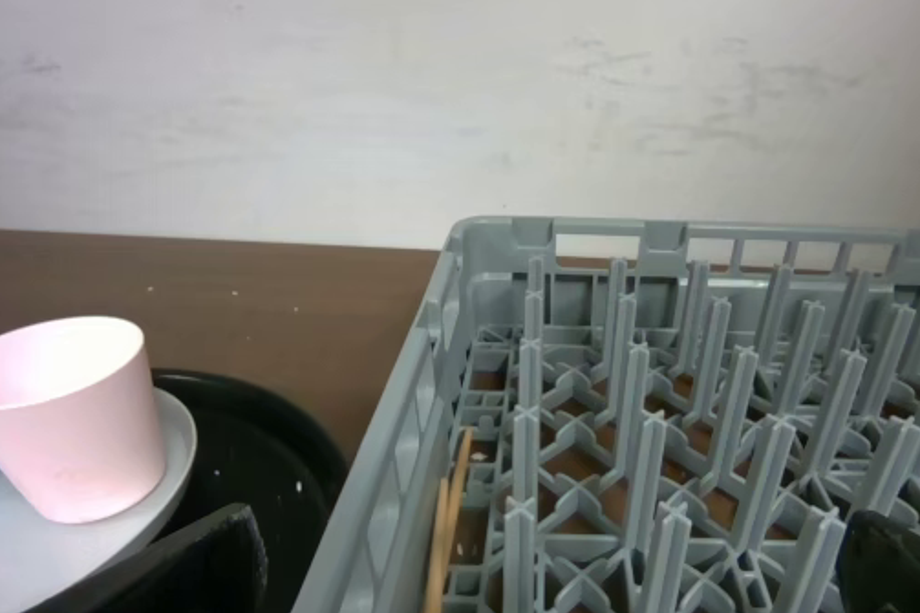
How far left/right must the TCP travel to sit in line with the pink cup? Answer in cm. left by 22.0 cm
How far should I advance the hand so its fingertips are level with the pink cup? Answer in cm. 14.1 cm
